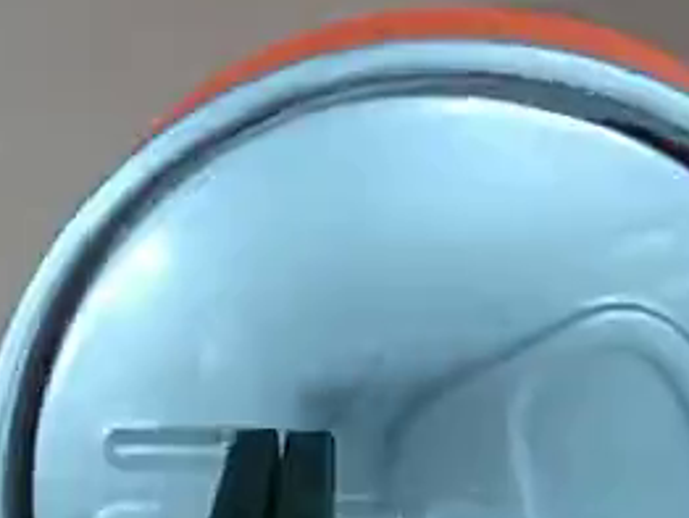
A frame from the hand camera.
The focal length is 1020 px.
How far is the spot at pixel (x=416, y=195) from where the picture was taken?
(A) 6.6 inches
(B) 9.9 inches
(A) 6.6 inches
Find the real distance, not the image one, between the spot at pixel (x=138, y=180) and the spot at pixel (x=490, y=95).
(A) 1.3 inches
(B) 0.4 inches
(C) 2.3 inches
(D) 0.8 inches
(C) 2.3 inches
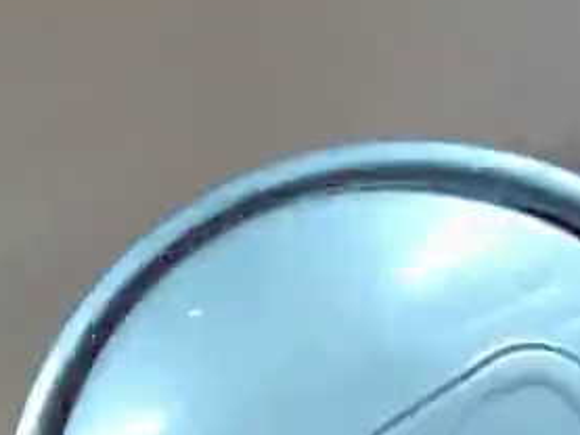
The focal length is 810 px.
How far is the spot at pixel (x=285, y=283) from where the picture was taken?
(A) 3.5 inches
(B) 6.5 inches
(B) 6.5 inches
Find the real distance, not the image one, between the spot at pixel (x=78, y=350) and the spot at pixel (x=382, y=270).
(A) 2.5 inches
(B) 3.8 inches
(A) 2.5 inches
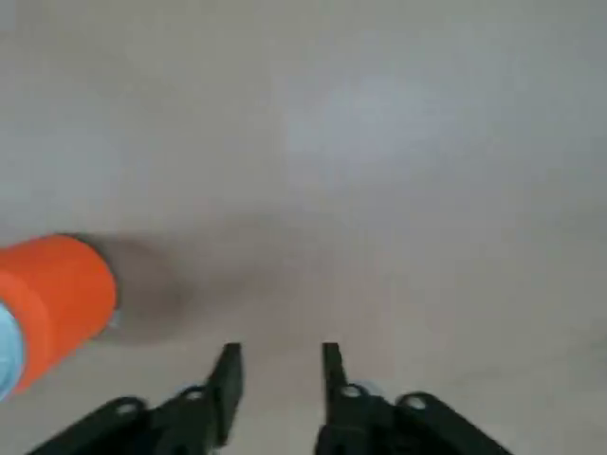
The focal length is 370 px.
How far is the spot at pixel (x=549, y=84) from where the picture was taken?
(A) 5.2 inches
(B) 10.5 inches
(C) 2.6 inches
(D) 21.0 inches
(D) 21.0 inches
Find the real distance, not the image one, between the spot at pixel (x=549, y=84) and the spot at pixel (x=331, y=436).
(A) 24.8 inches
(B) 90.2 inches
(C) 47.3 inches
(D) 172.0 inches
(A) 24.8 inches
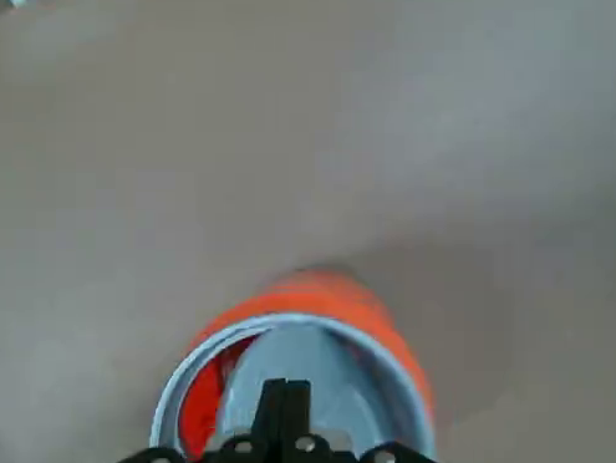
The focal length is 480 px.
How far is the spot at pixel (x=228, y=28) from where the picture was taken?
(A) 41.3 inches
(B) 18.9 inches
(B) 18.9 inches
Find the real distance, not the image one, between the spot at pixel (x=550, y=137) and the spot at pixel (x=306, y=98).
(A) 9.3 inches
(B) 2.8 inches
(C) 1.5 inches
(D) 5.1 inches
(A) 9.3 inches
